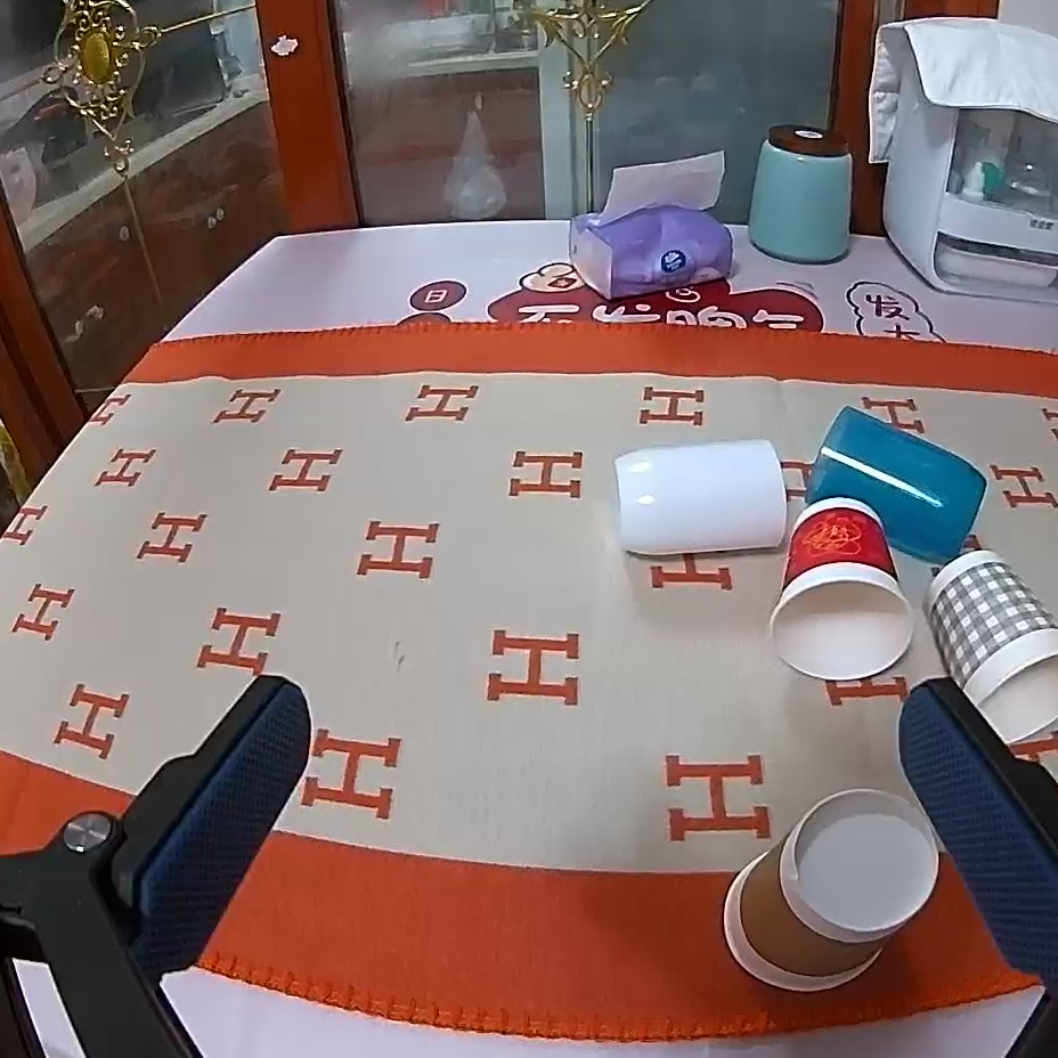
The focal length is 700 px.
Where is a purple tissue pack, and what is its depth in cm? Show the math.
Pixel: (646, 250)
Edge pixels: (571, 262), (731, 237)
Apparent span = sqrt((731 - 571)^2 + (262 - 237)^2) = 162 px
Physical span ≈ 15.8 cm
Depth = focal length * physical span / apparent span = 700 * 15.8 / 162 = 68.3 cm
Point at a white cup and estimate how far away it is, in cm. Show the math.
Pixel: (685, 497)
Edge pixels: (620, 503), (787, 493)
Apparent span = sqrt((787 - 620)^2 + (503 - 493)^2) = 167 px
Physical span ≈ 9.1 cm
Depth = focal length * physical span / apparent span = 700 * 9.1 / 167 = 38.1 cm
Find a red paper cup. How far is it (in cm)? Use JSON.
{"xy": [843, 616], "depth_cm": 32.5}
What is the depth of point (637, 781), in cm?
30.4
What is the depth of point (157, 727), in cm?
31.3
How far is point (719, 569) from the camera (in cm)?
39.9
